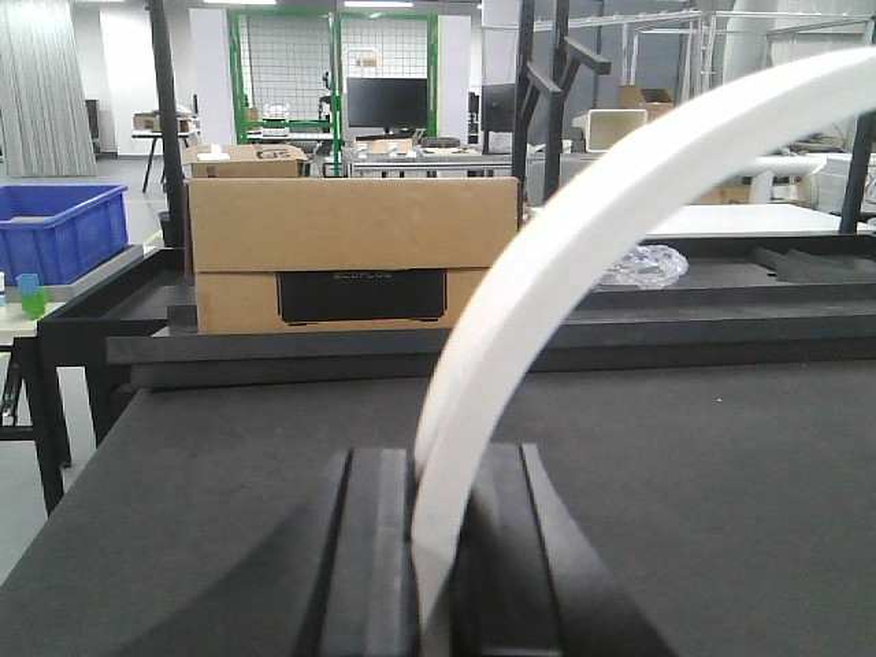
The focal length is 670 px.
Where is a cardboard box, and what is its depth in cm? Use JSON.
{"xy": [355, 255], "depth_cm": 97.6}
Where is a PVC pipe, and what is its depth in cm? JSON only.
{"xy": [587, 218], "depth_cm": 7.9}
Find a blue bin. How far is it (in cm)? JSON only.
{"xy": [62, 226], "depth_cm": 142.3}
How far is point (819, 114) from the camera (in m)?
0.08
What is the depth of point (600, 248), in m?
0.08
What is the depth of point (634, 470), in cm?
71.8
